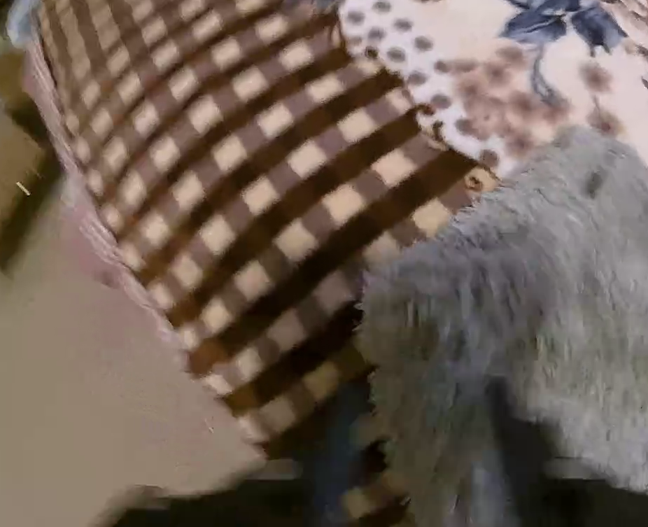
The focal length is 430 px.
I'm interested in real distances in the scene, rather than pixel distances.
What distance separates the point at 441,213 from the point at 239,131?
101mm

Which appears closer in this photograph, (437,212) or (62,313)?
(437,212)

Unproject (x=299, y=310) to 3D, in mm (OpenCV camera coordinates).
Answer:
(-10, 19, 175)

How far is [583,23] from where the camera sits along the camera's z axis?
0.644 feet

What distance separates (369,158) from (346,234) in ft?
0.119

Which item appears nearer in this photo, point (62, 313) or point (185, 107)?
point (185, 107)

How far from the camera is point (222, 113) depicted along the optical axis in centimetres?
19.3

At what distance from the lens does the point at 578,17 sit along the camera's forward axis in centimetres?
19.8

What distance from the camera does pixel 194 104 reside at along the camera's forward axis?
195mm

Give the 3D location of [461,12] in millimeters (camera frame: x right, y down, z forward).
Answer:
(69, -142, 198)

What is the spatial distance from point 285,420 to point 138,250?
0.101 metres

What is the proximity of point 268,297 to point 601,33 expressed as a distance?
0.818 ft

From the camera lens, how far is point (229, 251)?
18.1cm

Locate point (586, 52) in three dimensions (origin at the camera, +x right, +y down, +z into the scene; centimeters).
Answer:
(14.6, -12.7, 19.1)

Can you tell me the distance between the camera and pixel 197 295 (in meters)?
0.180

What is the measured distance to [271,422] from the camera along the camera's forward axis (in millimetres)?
169

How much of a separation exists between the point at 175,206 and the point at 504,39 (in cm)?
18.9

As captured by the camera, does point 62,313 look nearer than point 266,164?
No

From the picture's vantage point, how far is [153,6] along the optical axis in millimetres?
210

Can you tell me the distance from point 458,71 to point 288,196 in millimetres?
105

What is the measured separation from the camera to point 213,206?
7.29 inches
